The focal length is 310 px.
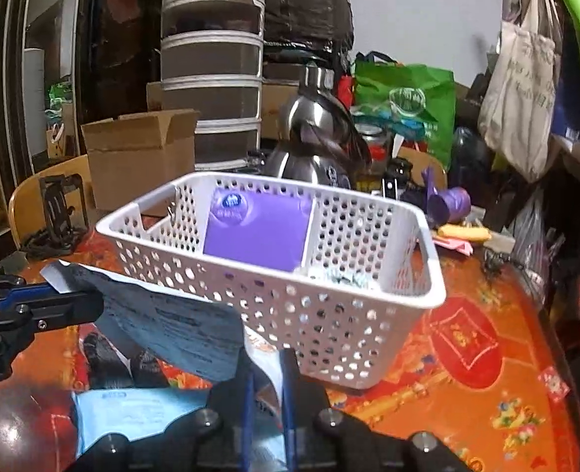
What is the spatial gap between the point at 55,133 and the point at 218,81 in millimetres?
1705

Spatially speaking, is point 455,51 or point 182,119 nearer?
point 182,119

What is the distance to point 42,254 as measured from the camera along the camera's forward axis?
408 millimetres

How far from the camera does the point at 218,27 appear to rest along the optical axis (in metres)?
0.578

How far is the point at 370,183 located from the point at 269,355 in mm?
555

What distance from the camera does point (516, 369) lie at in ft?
0.941

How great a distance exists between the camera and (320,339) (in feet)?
0.754

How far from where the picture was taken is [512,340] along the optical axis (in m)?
0.336

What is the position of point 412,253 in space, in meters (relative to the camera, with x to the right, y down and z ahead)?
(0.136, 0.017, 0.319)

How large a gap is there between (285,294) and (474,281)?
412 mm

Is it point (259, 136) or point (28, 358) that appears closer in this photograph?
point (28, 358)

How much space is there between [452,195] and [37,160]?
1591 millimetres

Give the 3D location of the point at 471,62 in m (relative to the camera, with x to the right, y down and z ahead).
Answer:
(0.999, -0.977, 1.256)

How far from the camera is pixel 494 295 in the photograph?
430mm

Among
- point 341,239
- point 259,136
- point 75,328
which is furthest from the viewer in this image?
point 259,136

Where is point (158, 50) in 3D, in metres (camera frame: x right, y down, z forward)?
(-0.573, -0.880, 1.130)

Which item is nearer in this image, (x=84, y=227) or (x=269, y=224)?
(x=269, y=224)

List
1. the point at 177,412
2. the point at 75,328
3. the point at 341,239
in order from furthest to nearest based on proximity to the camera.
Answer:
1. the point at 341,239
2. the point at 75,328
3. the point at 177,412

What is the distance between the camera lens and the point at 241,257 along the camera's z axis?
13.54 inches

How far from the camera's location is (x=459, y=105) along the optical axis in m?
1.116

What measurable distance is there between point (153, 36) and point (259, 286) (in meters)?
1.449

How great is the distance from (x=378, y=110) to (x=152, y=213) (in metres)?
0.943

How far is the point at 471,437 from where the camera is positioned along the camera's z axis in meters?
0.212
